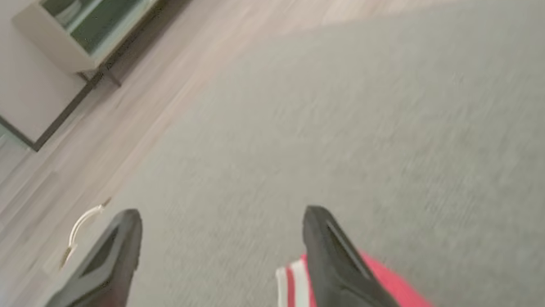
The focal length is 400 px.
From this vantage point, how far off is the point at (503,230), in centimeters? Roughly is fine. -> I'd say 19 centimeters.
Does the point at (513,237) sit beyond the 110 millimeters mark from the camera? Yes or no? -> Yes.
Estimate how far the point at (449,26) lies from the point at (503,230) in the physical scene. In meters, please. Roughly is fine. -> Just about 0.19 meters.
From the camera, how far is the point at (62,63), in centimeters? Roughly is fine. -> I'd say 207 centimeters.
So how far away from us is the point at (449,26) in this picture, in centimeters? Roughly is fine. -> Maybe 33 centimeters.
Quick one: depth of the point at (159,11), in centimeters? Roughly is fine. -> Its depth is about 250 centimeters.
